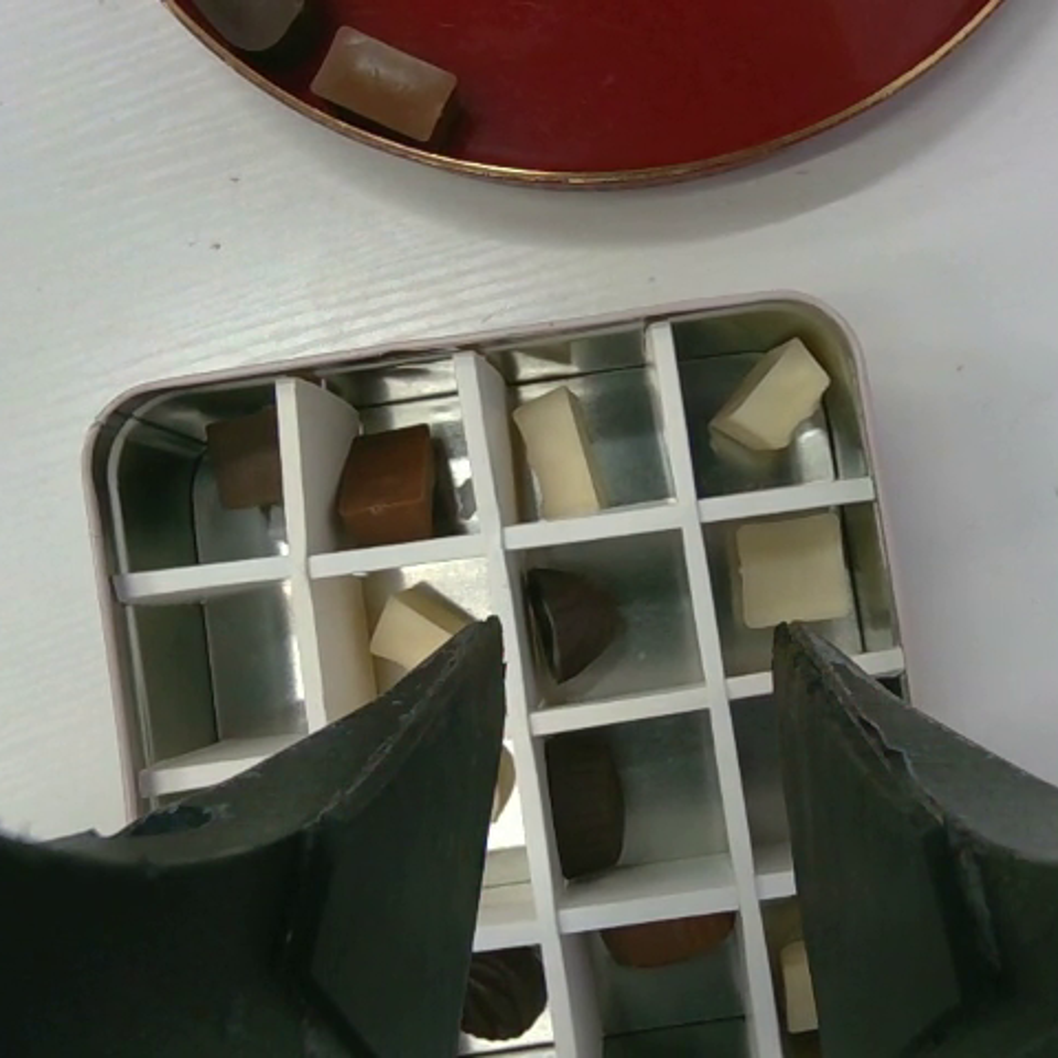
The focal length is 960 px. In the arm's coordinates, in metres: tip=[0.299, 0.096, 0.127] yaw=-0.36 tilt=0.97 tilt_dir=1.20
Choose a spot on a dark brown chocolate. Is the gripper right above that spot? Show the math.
Dark brown chocolate: pixel (386, 483)
Spot straight below the gripper: (631, 627)
Offset right in the picture ≈ -0.062 m
Offset up in the picture ≈ 0.037 m
Picture right, in the arm's axes = (cos(yaw), sin(yaw)) = (cos(-0.36), sin(-0.36)) = (0.936, -0.352)
Picture up, in the arm's axes = (-sin(yaw), cos(yaw)) = (0.352, 0.936)
Move = offset right * picture right + offset up * picture up = -0.062 * (0.936, -0.352) + 0.037 * (0.352, 0.936) = (-0.045, 0.056) m
Goal = tip + move = (0.299, 0.096) + (-0.045, 0.056) = (0.254, 0.152) m
Distance to move = sqrt((-0.045)^2 + 0.056^2) = 0.072 m
Lined up (within 0.02 m)? 0.072 >= 0.02, so no
